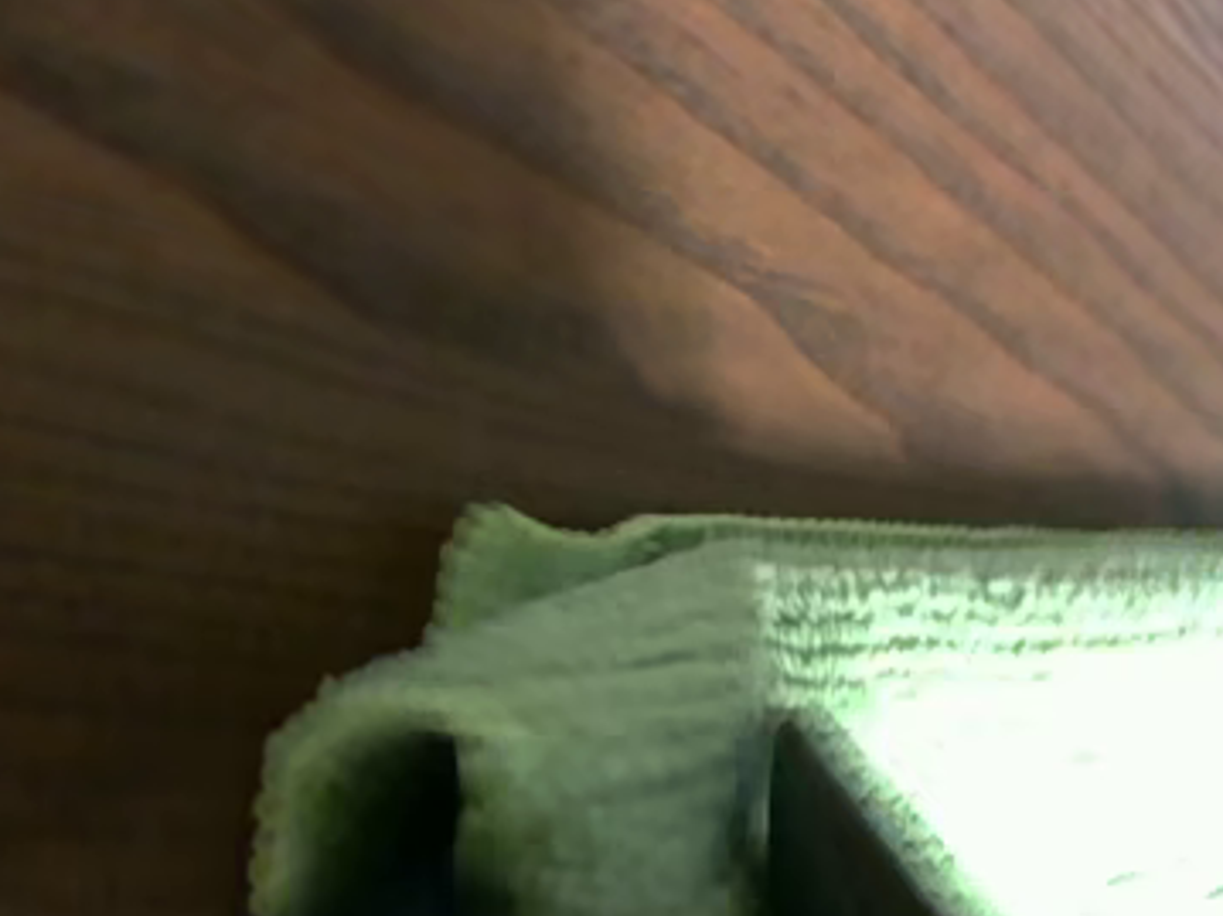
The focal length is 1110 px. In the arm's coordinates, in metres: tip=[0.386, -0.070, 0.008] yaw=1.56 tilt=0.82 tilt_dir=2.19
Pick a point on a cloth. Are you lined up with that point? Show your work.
Cloth: at (1166, 727)
Where the gripper would land if lowered vertically: (483, 705)
Offset right in the picture ≈ 0.111 m
Offset up in the picture ≈ -0.020 m
Picture right, in the arm's axes = (cos(yaw), sin(yaw)) = (cos(1.56), sin(1.56)) = (0.011, 1.000)
Picture up, in the arm's axes = (-sin(yaw), cos(yaw)) = (-1.000, 0.011)
Move = offset right × picture right + offset up × picture up = 0.111 × (0.011, 1.000) + (-0.020) × (-1.000, 0.011) = (0.021, 0.111) m
New position = tip + move = (0.386, -0.070) + (0.021, 0.111) = (0.407, 0.041) m
Distance to move = √(0.021² + 0.111²) = 0.113 m
Lined up (within 0.02 m)? 0.113 ≥ 0.02, so no
